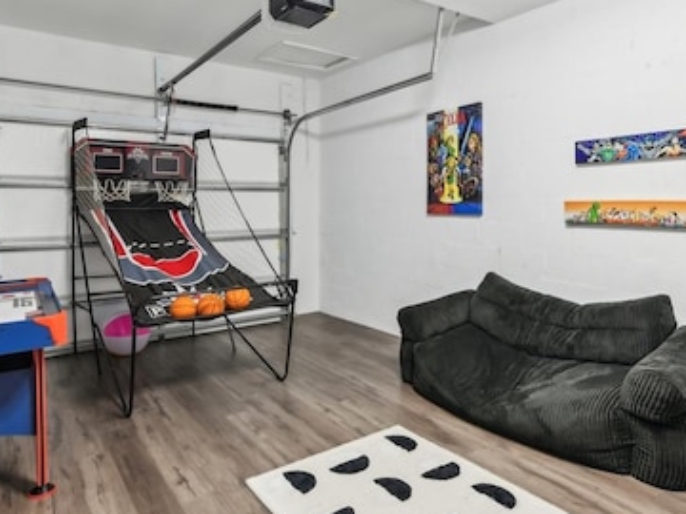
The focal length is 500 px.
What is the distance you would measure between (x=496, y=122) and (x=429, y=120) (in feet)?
2.33

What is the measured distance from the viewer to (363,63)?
505cm

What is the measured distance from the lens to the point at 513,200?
374cm

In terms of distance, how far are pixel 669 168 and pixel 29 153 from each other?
15.5 ft

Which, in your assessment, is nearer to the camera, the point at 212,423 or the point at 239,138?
the point at 212,423

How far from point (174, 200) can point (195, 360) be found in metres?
1.39

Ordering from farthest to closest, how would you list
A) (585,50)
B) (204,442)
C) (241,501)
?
(585,50) > (204,442) > (241,501)

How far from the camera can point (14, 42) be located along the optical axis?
401 cm

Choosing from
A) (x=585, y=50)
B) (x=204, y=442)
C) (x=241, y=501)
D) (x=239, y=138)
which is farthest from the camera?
(x=239, y=138)

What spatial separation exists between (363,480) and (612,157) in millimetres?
2420

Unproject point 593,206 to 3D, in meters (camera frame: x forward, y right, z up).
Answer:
(3.24, 1.64, 0.34)

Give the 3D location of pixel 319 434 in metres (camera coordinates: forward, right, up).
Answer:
(2.81, -0.13, -0.95)

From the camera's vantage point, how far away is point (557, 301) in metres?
3.35

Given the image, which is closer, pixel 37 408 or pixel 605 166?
pixel 37 408

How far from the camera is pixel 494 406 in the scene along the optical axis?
9.27ft

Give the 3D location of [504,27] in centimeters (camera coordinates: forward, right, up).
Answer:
(370, 124, 177)

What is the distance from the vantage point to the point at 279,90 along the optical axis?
539 cm

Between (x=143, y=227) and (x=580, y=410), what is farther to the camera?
(x=143, y=227)

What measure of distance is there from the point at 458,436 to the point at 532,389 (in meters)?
0.49

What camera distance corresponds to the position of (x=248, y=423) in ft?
9.67

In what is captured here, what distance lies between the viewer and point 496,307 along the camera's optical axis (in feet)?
11.8

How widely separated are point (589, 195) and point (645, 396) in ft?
4.92

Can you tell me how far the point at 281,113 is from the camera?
5.40m
